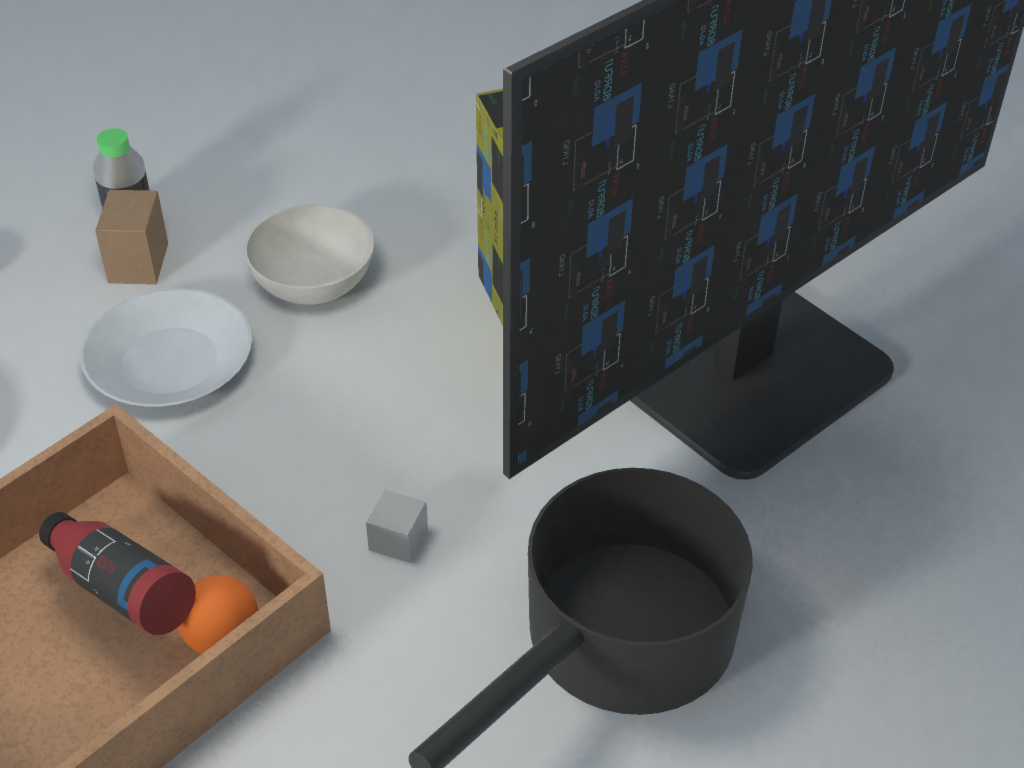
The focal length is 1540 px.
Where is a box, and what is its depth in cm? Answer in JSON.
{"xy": [132, 237], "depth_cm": 147.0}
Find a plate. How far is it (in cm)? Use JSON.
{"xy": [165, 347], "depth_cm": 144.6}
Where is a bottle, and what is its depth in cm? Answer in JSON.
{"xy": [120, 572], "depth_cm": 115.0}
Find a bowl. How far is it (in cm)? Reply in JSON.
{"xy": [309, 253], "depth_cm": 153.7}
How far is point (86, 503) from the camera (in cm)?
131.4
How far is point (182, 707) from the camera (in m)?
1.120
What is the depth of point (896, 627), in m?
1.232
